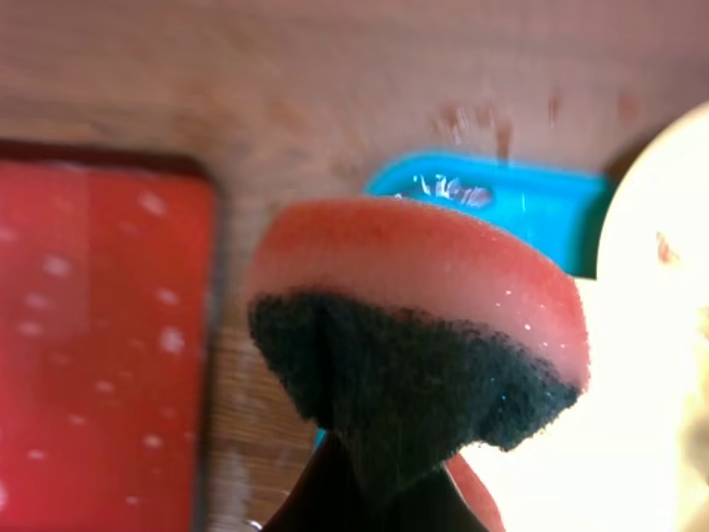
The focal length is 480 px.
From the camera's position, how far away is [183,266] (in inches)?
12.13

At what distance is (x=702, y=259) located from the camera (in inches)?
11.21

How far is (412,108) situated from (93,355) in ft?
0.84

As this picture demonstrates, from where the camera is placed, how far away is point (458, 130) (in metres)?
0.30

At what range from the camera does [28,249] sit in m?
0.31

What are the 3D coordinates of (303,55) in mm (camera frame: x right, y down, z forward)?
(-32, -135, 308)

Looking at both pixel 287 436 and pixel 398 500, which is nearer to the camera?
pixel 398 500

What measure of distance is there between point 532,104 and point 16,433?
392 millimetres

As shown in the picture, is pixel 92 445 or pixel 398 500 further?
pixel 92 445

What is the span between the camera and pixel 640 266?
283 mm

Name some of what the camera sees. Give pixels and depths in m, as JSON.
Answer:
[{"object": "red tray", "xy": [65, 325], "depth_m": 0.313}]

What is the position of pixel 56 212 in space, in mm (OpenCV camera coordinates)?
(-189, -34, 313)

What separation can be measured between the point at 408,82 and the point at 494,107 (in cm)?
5.7

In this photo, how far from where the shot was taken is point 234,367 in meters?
0.31

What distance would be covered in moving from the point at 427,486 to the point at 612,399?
209mm

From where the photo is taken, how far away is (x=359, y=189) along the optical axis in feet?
1.01

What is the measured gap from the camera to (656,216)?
0.28 meters
